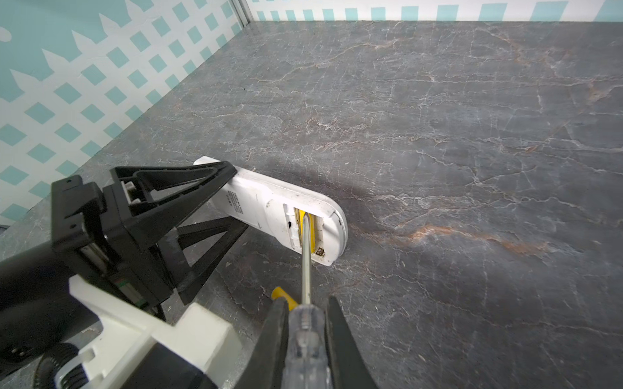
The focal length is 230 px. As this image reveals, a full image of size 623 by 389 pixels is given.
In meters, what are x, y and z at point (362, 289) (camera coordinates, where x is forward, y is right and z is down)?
(0.180, 0.040, 0.069)

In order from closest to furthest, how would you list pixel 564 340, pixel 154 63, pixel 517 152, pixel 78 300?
1. pixel 78 300
2. pixel 564 340
3. pixel 517 152
4. pixel 154 63

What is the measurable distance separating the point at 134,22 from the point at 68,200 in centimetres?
57.1

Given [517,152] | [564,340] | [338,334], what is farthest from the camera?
[517,152]

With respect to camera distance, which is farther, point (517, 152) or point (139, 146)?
point (139, 146)

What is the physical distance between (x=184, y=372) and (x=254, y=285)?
0.350 feet

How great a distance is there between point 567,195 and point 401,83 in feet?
0.625

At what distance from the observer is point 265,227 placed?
0.192 metres

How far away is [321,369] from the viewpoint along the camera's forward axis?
0.205ft

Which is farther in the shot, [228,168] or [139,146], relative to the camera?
[139,146]

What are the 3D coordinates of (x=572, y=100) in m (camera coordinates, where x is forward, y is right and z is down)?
(0.206, 0.238, -0.081)

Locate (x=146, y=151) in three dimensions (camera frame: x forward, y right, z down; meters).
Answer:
(0.396, -0.296, -0.073)

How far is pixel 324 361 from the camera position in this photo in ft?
0.212

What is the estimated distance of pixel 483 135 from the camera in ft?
0.707

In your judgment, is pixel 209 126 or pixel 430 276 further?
pixel 209 126

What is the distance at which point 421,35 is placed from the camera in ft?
1.057

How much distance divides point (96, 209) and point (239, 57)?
464mm

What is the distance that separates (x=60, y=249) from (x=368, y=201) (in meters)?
0.207

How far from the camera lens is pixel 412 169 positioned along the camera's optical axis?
0.220 metres

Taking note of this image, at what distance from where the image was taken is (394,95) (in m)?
0.278

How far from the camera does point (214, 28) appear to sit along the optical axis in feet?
1.962

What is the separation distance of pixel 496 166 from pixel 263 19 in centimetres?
66.6

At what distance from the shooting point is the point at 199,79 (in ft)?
1.605
